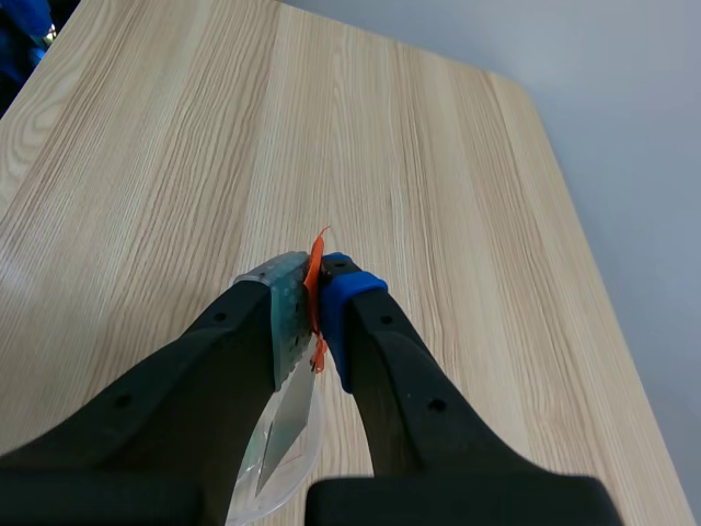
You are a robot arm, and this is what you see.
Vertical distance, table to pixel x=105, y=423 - 238 mm
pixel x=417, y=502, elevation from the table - 263 mm
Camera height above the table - 306 mm
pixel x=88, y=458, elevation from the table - 242 mm
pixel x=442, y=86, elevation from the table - 0 mm
